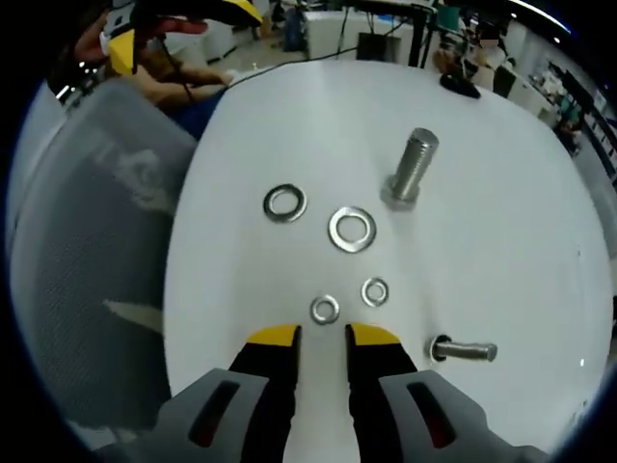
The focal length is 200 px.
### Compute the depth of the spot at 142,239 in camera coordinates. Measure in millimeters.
~201 millimeters.

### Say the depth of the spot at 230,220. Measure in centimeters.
~15.9 centimeters.

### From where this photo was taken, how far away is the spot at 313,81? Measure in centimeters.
~25.9 centimeters.

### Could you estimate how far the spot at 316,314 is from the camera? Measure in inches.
~5.0 inches.

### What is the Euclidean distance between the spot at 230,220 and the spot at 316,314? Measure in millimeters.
~101 millimeters.

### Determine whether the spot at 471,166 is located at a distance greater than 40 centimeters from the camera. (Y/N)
N.

